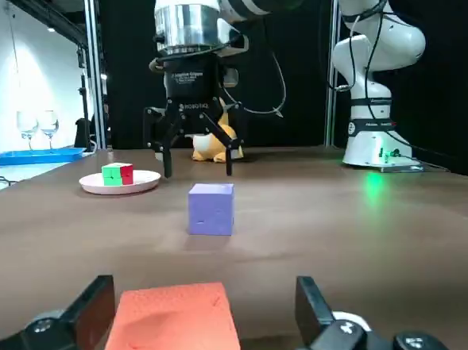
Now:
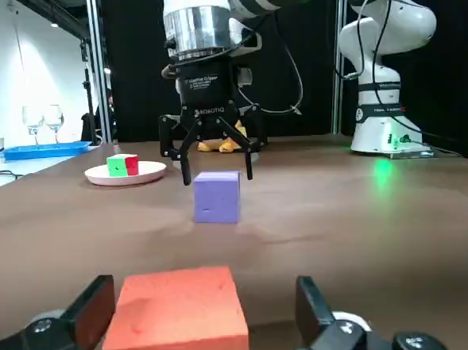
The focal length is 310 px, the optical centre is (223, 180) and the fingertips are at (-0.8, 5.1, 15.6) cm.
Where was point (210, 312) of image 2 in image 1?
[204, 329]
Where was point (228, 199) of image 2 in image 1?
[222, 212]
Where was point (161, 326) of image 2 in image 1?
[157, 342]
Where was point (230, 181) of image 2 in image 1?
[225, 193]
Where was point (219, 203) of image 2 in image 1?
[214, 215]
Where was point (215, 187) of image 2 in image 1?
[210, 199]
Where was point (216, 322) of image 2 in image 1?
[210, 339]
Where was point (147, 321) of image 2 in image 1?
[144, 337]
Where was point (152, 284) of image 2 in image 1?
[149, 299]
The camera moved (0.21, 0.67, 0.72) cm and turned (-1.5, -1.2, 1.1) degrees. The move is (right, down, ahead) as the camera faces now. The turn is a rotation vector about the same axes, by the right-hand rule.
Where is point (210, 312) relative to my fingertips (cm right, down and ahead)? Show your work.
Match in image 1: (204, 329)
Lens distortion: small
With the camera's turn undone = (204, 329) rotated by (1.5, 1.2, -1.1) degrees = (213, 319)
Shift in y = 319 − 312 = 7 px, too small to triangulate
Depth ≈ 14.5 cm
Right of the camera = (x − centre x) × depth ÷ focal length = (210 − 223) × 14.5 ÷ 310 = -0.6 cm
Down from the camera = (y − centre y) × depth ÷ focal length = (312 − 180) × 14.5 ÷ 310 = 6.2 cm
From the fingertips = (right, down, depth) − fingertips = (-0.6, 6.2, 14.5) − (-0.8, 5.1, 15.6) = (0.2, 1.1, -1.1) cm
Would closing now pinch that exact spot? maybe
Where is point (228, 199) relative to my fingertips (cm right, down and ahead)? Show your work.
Match in image 1: (222, 212)
Lens distortion: small
With the camera's turn undone = (222, 212) rotated by (1.5, 1.2, -1.1) degrees = (229, 204)
Shift in y = 204 − 199 = 5 px, too small to triangulate
Depth ≈ 41.5 cm
Right of the camera = (x − centre x) × depth ÷ focal length = (228 − 223) × 41.5 ÷ 310 = 0.7 cm
Down from the camera = (y − centre y) × depth ÷ focal length = (199 − 180) × 41.5 ÷ 310 = 2.5 cm
From the fingertips = (right, down, depth) − fingertips = (0.7, 2.5, 41.5) − (-0.8, 5.1, 15.6) = (1.5, -2.6, 25.9) cm
Would closing now pinch that exact spot? no
